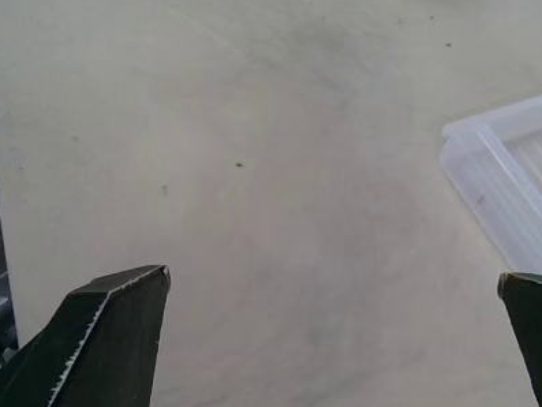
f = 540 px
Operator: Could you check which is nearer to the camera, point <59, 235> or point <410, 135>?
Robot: point <59, 235>
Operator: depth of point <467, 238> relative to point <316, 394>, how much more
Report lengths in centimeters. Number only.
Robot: 5.5
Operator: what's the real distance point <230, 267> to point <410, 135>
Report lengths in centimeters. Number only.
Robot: 13.2
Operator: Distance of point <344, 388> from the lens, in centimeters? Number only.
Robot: 22.0
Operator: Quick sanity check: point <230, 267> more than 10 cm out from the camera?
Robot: Yes.
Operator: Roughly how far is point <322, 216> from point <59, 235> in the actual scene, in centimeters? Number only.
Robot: 12.1
